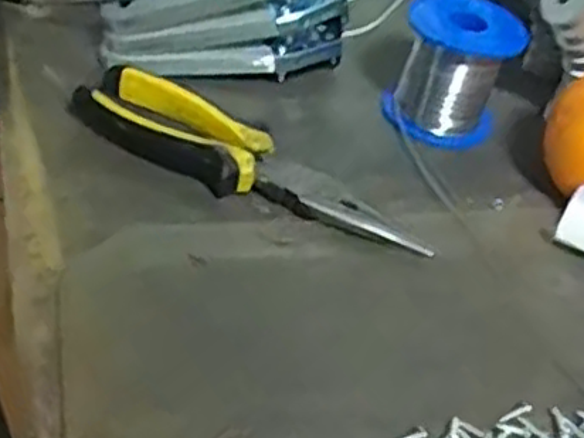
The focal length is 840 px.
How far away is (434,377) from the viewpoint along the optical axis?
0.351m

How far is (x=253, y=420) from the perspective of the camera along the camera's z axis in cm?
32.0

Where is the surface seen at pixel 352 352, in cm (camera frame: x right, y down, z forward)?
(2.5, 5.6, 35.4)

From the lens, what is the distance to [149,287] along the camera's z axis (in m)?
0.361

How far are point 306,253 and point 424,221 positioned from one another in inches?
2.79

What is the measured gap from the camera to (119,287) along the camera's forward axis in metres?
0.357

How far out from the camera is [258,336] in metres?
0.350

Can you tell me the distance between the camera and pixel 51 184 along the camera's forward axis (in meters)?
0.402

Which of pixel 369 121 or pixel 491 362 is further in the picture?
pixel 369 121

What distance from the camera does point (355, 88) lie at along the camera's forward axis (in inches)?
20.60

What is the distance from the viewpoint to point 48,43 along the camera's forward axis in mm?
504

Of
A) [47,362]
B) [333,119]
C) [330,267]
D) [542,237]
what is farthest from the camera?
[333,119]

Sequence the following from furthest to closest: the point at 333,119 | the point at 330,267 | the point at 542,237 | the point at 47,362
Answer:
the point at 333,119 → the point at 542,237 → the point at 330,267 → the point at 47,362

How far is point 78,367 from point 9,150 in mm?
147

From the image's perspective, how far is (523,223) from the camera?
0.441 metres

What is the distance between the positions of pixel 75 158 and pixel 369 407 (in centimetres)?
19.3

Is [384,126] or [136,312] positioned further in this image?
[384,126]

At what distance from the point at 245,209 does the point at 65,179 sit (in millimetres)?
89

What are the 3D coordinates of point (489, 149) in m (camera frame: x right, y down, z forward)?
(0.115, -0.040, 0.492)

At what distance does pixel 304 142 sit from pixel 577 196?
0.146 m

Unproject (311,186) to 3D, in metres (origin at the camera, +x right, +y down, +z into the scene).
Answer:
(0.010, -0.016, 0.420)

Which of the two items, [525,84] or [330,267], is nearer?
[330,267]

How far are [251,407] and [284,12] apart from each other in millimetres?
240
